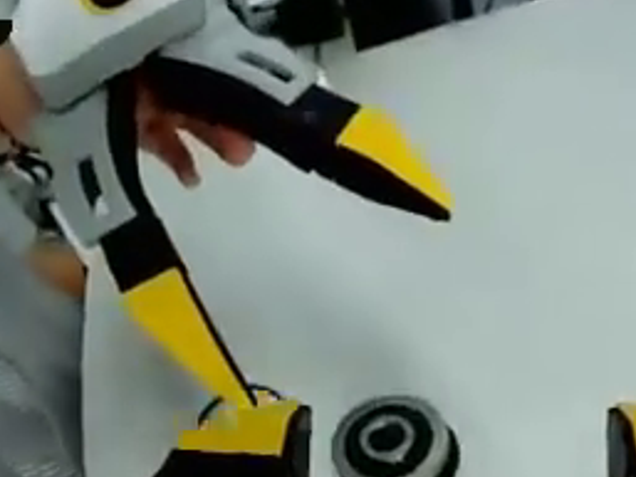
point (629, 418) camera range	0.083 m
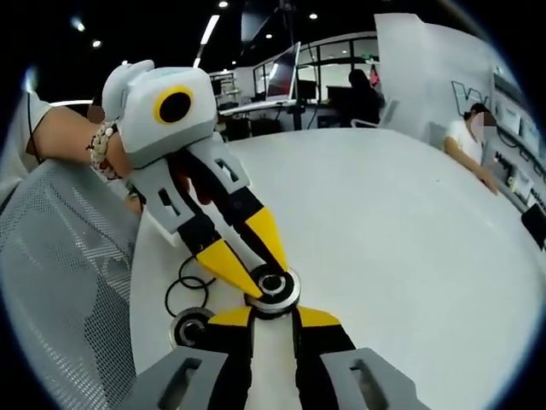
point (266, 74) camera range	3.930 m
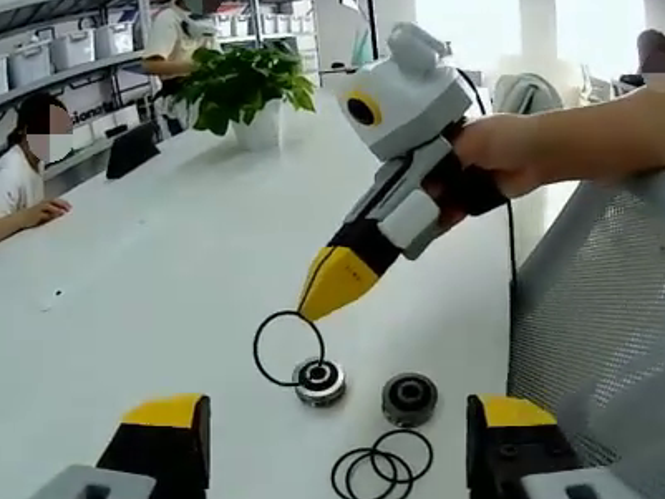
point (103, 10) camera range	1.909 m
